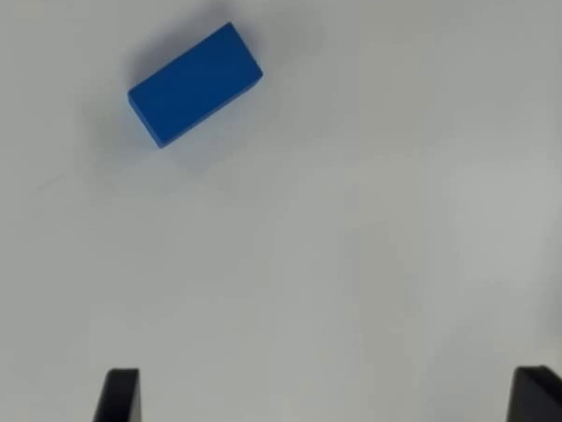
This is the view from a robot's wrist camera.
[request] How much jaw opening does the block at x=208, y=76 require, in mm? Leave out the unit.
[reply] 31
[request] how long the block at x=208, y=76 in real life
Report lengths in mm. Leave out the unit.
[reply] 62
